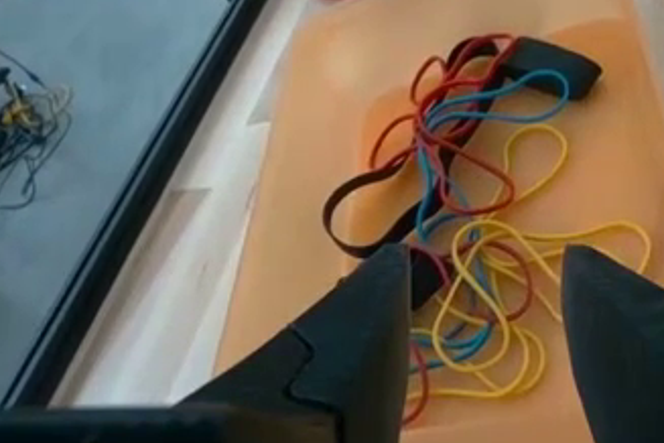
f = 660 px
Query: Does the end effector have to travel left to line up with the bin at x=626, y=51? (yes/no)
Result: no
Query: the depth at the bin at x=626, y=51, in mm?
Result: 350 mm
